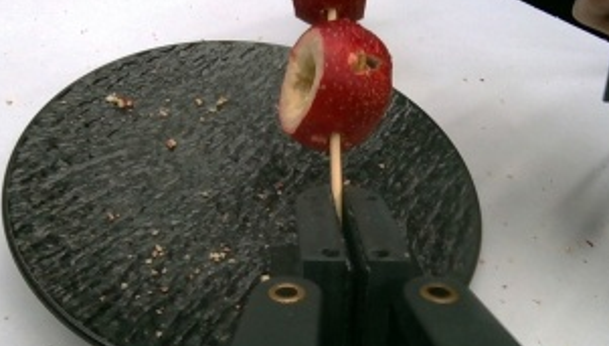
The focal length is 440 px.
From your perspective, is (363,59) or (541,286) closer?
(363,59)

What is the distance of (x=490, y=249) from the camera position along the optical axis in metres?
0.22

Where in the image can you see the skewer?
(334, 162)

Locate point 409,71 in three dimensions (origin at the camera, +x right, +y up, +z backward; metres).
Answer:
(0.078, 0.075, -0.332)

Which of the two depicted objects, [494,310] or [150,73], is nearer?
[494,310]

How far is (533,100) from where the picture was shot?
332 mm

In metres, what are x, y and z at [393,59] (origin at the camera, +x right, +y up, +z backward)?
(0.067, 0.086, -0.342)

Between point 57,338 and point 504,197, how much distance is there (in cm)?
22.8

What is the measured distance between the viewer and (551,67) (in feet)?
1.23

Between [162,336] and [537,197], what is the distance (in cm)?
21.6

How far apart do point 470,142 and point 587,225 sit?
0.08 m

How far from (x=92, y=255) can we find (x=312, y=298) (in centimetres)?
12.1

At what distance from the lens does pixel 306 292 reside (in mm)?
71

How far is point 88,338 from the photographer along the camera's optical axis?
13.2 cm

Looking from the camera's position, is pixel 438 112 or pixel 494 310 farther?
pixel 438 112

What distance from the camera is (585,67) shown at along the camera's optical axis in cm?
38.5

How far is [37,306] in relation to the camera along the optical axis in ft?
0.52

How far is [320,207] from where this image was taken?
0.314ft
